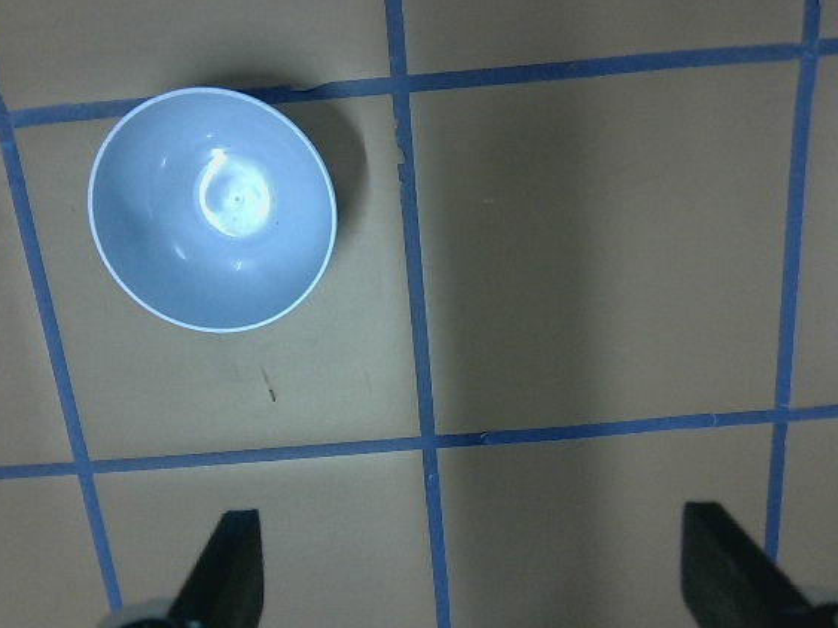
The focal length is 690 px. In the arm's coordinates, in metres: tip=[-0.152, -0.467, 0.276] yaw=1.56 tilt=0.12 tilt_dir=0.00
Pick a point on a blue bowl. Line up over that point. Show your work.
Blue bowl: at (212, 204)
Where the gripper would land: (434, 257)
Error right in the image ≈ -0.137 m
Error up in the image ≈ 0.039 m
Image right, in the arm's axes = (cos(yaw), sin(yaw)) = (cos(1.56), sin(1.56)) = (0.011, 1.000)
Image up, in the arm's axes = (-sin(yaw), cos(yaw)) = (-1.000, 0.011)
Move = error right * image right + error up * image up = -0.137 * (0.011, 1.000) + 0.039 * (-1.000, 0.011) = (-0.041, -0.137) m
Goal = tip + move = (-0.152, -0.467) + (-0.041, -0.137) = (-0.193, -0.604) m
Length of the move = sqrt((-0.041)^2 + (-0.137)^2) = 0.143 m
Lined up before the move (within 0.02 m)? 0.143 >= 0.02, so no
